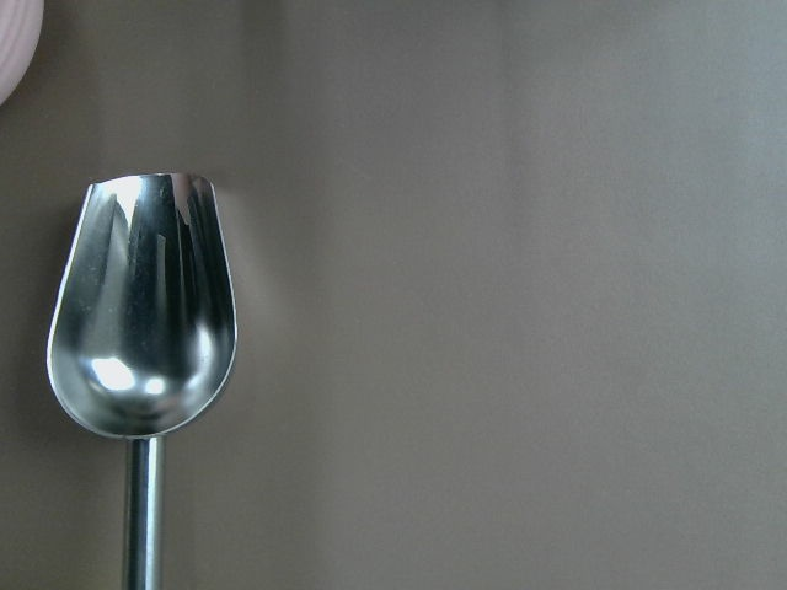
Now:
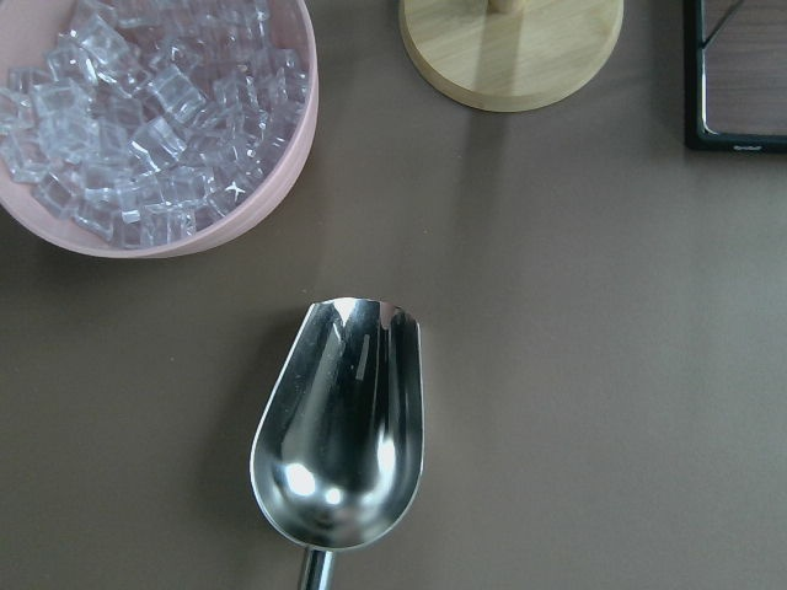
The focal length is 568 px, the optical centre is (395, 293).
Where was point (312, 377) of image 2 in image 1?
[107, 266]
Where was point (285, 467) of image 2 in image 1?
[93, 365]
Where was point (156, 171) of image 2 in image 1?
out of view
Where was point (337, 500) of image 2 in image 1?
[160, 390]
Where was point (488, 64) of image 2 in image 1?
out of view
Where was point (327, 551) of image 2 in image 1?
[150, 437]
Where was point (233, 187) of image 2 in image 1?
out of view
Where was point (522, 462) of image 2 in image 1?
[356, 314]
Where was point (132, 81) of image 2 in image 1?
out of view
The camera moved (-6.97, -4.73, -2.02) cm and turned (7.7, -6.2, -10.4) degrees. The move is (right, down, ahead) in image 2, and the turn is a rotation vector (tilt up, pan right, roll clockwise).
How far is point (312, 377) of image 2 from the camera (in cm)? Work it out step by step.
Match in image 1: (107, 266)
Lens distortion: small
Corrected for the turn = (107, 266) rotated by (-7.7, 6.2, 10.4) degrees = (183, 298)
Parallax in x = 183 - 312 = -129 px
Pixels from centre = 183 - 395 = -212 px
Depth = (focal length * move right - pixels from centre * move ahead) / parallax = (568 * (-6.97) - (-212) * (-2.02)) / (-129) = (-3958.96 - 428.24) / (-129) = -4387.2 / (-129) = 34.0 cm
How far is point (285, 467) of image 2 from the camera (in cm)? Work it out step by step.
Match in image 1: (93, 365)
Lens distortion: small
Corrected for the turn = (93, 365) rotated by (-7.7, 6.2, 10.4) degrees = (148, 389)
Parallax in x = 148 - 285 = -137 px
Pixels from centre = 148 - 395 = -247 px
Depth = (focal length * move right - pixels from centre * move ahead) / parallax = (568 * (-6.97) - (-247) * (-2.02)) / (-137) = (-3958.96 - 498.94) / (-137) = -4457.9 / (-137) = 32.5 cm
